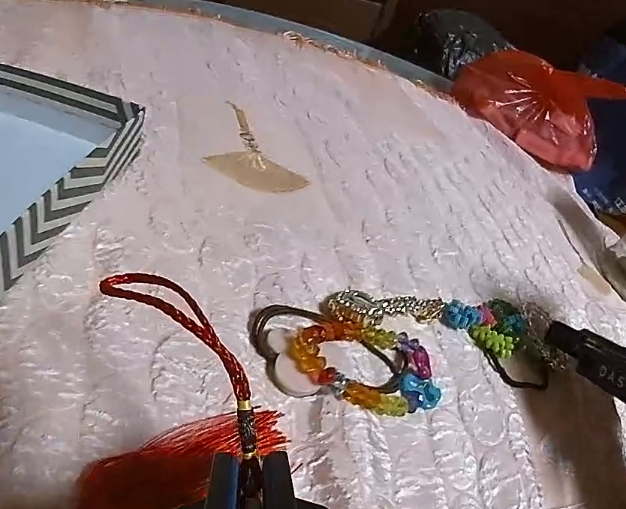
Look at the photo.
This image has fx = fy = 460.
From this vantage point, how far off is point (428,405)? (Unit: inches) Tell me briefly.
Point (428,405) lies at roughly 8.8 in from the camera.
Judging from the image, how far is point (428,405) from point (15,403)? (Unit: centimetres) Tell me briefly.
The real-world distance between point (428,405) and point (15,403) is approximately 19.2 cm.
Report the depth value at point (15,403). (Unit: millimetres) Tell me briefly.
Measured from the camera, point (15,403) is 142 mm away.
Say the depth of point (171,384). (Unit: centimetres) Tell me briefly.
Along the camera's viewing axis, point (171,384) is 17.7 cm out.
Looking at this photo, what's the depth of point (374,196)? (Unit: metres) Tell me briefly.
Point (374,196) lies at roughly 0.343 m from the camera.
